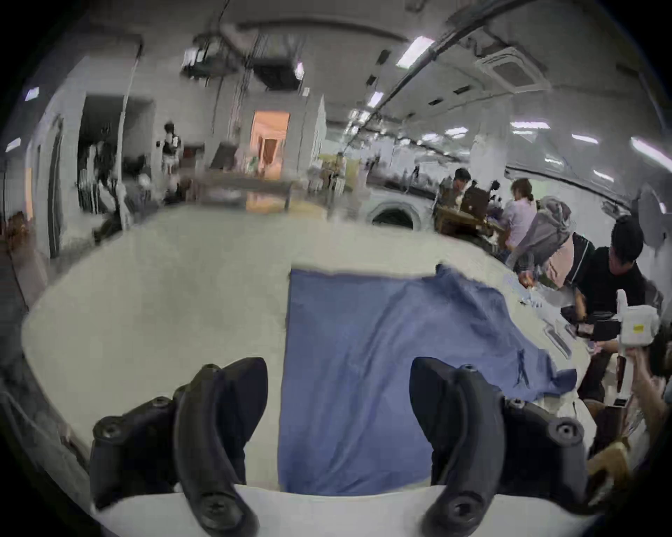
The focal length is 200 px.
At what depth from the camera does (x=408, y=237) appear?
3.322 ft

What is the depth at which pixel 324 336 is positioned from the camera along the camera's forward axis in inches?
12.89

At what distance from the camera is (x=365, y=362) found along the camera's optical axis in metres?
0.29

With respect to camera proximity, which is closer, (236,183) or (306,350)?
(306,350)

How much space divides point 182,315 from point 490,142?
7.72m

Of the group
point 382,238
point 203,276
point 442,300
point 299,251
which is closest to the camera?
point 203,276

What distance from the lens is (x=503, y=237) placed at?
1293 mm

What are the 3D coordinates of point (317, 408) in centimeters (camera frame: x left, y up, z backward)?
(2.4, -17.9, -21.5)

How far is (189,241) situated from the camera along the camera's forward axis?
0.54 meters

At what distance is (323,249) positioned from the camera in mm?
665

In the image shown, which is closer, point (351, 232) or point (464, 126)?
point (351, 232)

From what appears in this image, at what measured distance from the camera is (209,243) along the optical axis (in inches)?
21.82

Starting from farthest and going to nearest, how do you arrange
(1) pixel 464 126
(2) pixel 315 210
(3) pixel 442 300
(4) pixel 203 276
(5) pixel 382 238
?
(1) pixel 464 126 → (2) pixel 315 210 → (5) pixel 382 238 → (3) pixel 442 300 → (4) pixel 203 276

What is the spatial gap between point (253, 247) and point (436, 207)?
1.39 m

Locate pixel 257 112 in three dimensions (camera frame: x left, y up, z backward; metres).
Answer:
(2.333, 4.651, -4.406)

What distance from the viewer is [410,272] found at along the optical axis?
622 mm

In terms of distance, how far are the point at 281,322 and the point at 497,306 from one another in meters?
0.59

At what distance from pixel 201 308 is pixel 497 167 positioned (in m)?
7.67

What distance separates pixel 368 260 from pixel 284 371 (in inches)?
17.92

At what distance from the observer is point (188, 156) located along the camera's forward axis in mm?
3309

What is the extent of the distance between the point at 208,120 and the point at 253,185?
212.49 inches

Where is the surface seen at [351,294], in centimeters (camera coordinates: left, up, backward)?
(-3.5, -5.7, -44.2)

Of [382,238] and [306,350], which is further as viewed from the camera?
[382,238]
